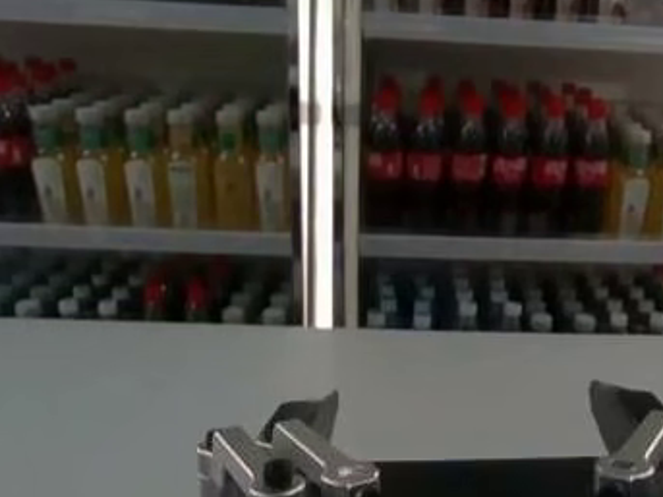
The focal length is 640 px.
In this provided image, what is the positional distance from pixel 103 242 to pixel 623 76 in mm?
1069

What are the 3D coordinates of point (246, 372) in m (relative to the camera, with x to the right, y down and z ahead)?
(-0.064, 0.097, 0.520)

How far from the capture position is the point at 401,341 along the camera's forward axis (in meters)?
0.561

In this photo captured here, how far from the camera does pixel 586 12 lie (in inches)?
39.47

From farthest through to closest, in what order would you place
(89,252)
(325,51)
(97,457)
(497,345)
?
(89,252) → (325,51) → (497,345) → (97,457)

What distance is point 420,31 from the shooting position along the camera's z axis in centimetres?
100.4

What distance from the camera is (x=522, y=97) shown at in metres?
1.136

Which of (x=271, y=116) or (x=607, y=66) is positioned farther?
(x=607, y=66)

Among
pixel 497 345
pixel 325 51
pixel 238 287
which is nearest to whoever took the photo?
pixel 497 345

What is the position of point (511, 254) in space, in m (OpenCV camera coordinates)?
(0.308, 0.009, 1.067)

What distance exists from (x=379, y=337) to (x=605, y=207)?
0.678m

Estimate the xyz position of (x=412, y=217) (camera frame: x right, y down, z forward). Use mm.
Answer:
(143, -54, 1106)

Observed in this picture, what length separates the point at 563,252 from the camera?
105.3 centimetres

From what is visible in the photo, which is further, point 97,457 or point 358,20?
point 358,20

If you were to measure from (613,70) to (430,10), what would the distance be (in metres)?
0.515

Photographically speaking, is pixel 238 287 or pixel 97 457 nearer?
pixel 97 457

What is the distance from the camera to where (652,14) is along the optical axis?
981mm

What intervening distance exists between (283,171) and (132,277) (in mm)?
427

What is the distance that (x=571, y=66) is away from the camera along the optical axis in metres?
1.301

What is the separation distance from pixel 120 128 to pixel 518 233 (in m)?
0.702

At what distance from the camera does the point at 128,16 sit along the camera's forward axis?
3.485 feet

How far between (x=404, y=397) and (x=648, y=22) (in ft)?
2.761

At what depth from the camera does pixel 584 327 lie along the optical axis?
3.571 ft
